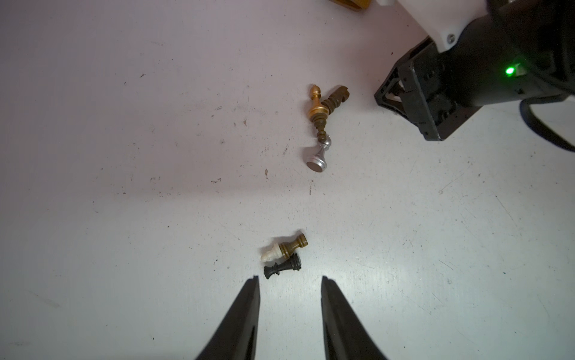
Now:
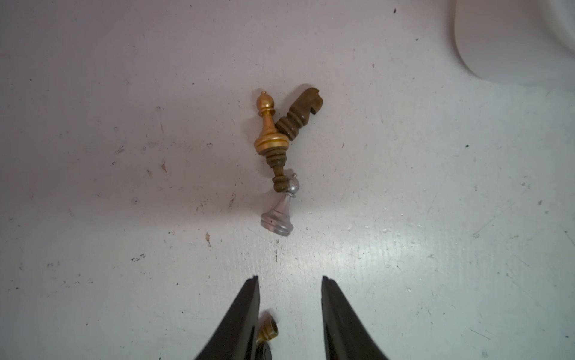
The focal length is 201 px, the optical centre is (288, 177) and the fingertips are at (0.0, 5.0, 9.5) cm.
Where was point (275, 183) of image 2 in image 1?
[318, 136]
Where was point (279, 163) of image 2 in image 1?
[322, 123]
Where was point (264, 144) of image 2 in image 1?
[314, 111]
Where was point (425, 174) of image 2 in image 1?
[408, 147]
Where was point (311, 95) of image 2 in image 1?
[343, 89]
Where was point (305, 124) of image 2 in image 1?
[338, 106]
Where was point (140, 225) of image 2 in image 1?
[221, 158]
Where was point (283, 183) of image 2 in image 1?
[323, 136]
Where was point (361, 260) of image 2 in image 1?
[367, 200]
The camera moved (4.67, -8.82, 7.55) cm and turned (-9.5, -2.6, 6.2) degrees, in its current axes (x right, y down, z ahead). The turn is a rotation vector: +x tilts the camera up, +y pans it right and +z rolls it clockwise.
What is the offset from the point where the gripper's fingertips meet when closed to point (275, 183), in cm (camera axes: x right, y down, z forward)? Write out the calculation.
In image 1: (318, 136)
Lens distortion: small
With the camera's turn undone = (318, 136) rotated by (9.5, 2.6, -6.2) degrees = (322, 96)
Shift in y = 96 − 183 = -87 px
Pixels from centre = 96 − 177 = -81 px
Depth = (focal length × move down − pixels from centre × move ahead) ÷ shift = (201 × (-8.82) − (-81) × 7.55) ÷ (-87) = (-1772.82 − (-611.55)) ÷ (-87) = -1161.27 ÷ (-87) = 13.3 cm
Right of the camera = (x − centre x) × depth ÷ focal length = (275 − 288) × 13.3 ÷ 201 = -0.9 cm
Down from the camera = (y − centre y) × depth ÷ focal length = (183 − 177) × 13.3 ÷ 201 = 0.4 cm
Offset = (right, down, depth) − fingertips = (-0.9, 0.4, 13.3) − (0.0, 5.0, 9.5) = (-0.9, -4.6, 3.8) cm
Would closing now pinch that exact spot? no
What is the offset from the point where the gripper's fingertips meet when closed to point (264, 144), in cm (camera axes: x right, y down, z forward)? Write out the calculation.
In image 1: (314, 111)
Lens distortion: small
With the camera's turn undone = (314, 111) rotated by (9.5, 2.6, -6.2) degrees = (316, 68)
Shift in y = 68 − 144 = -76 px
Pixels from centre = 68 − 177 = -109 px
Depth = (focal length × move down − pixels from centre × move ahead) ÷ shift = (201 × (-8.82) − (-109) × 7.55) ÷ (-76) = (-1772.82 − (-822.95)) ÷ (-76) = -949.87 ÷ (-76) = 12.5 cm
Right of the camera ≈ -1.5 cm
Down from the camera ≈ -1.9 cm
Offset = (right, down, depth) − fingertips = (-1.5, -1.9, 12.5) − (0.0, 5.0, 9.5) = (-1.5, -6.9, 3.0) cm
Would closing now pinch that exact spot? no
